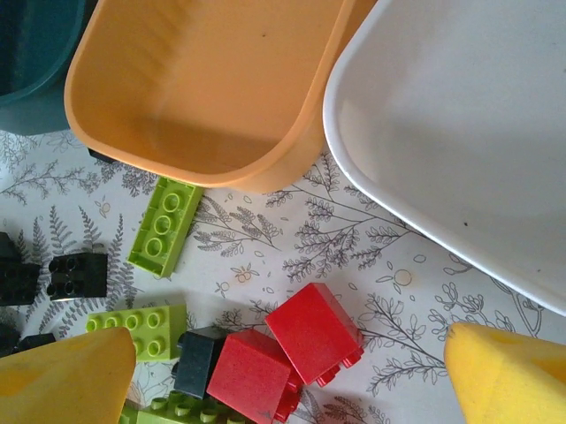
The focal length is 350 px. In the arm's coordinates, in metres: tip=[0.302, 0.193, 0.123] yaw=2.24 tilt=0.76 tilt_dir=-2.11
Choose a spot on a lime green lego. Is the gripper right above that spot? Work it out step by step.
Lime green lego: pixel (164, 229)
Spot straight below the gripper: (340, 325)
Error right in the image ≈ -0.120 m
Error up in the image ≈ 0.061 m
Image right, in the arm's axes = (cos(yaw), sin(yaw)) = (cos(2.24), sin(2.24)) = (-0.620, 0.784)
Image up, in the arm's axes = (-sin(yaw), cos(yaw)) = (-0.784, -0.620)
Move = error right × image right + error up × image up = -0.120 × (-0.620, 0.784) + 0.061 × (-0.784, -0.620) = (0.027, -0.132) m
New position = tip + move = (0.302, 0.193) + (0.027, -0.132) = (0.329, 0.061) m
Length of the move = √(0.027² + (-0.132)²) = 0.135 m
Lined up (within 0.02 m)? 0.135 ≥ 0.02, so no
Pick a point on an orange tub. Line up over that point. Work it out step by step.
Orange tub: pixel (195, 92)
Spot straight below the gripper: (340, 325)
Error right in the image ≈ -0.102 m
Error up in the image ≈ 0.163 m
Image right, in the arm's axes = (cos(yaw), sin(yaw)) = (cos(2.24), sin(2.24)) = (-0.620, 0.784)
Image up, in the arm's axes = (-sin(yaw), cos(yaw)) = (-0.784, -0.620)
Move = error right × image right + error up × image up = -0.102 × (-0.620, 0.784) + 0.163 × (-0.784, -0.620) = (-0.065, -0.181) m
New position = tip + move = (0.302, 0.193) + (-0.065, -0.181) = (0.237, 0.012) m
Length of the move = √((-0.065)² + (-0.181)²) = 0.192 m
Lined up to begin with (within 0.02 m)? 0.192 ≥ 0.02, so no
